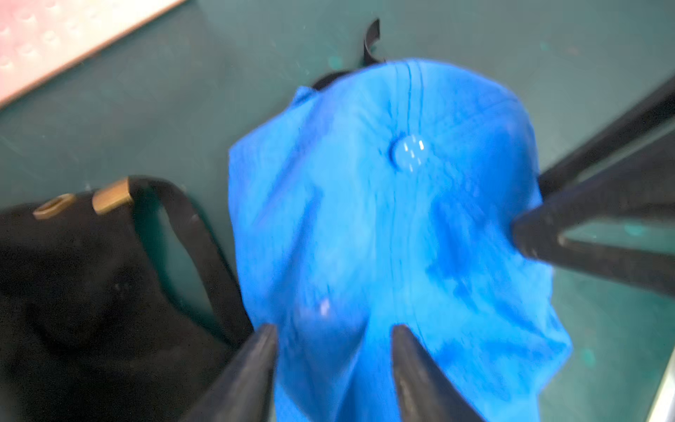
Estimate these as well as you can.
### Depth of the surface at column 198, row 24 from the viewer?
18.8 cm

### Which would the camera see as farther away: the surface at column 142, row 277 or the surface at column 249, row 295?
the surface at column 142, row 277

### Straight-line distance, the surface at column 249, row 295 to the surface at column 198, row 24?
20.2 cm

### What is the distance between the camera and the surface at column 606, row 72?
22.8 cm

### Length of the straight line joining the surface at column 549, row 53 and the surface at column 368, row 15?
17.7 cm

### How far back from the lens is the surface at column 126, row 243?
14.2 cm

### What's the length of the vector from the surface at column 606, row 72 to the surface at column 126, row 243?
42.1 cm

